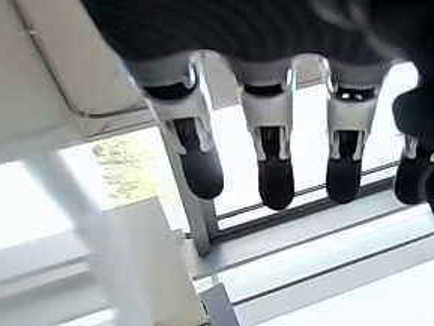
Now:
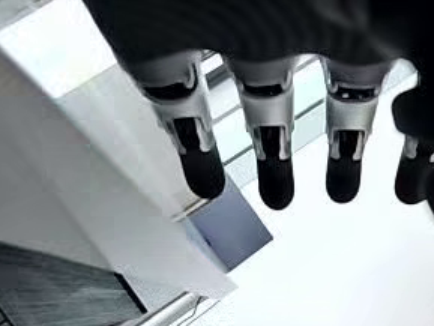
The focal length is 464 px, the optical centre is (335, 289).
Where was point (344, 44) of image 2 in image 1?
on the gripper
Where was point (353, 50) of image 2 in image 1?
on the gripper
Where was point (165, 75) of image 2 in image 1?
on the gripper
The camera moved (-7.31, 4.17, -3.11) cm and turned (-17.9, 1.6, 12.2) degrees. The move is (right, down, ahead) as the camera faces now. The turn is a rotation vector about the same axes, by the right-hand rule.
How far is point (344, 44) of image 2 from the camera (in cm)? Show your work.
Same point in image 1: it moves with the camera, so can't triangulate
Estimated depth ≈ 8.7 cm
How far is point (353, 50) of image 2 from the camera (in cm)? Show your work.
Same point in image 1: it moves with the camera, so can't triangulate
Estimated depth ≈ 8.8 cm
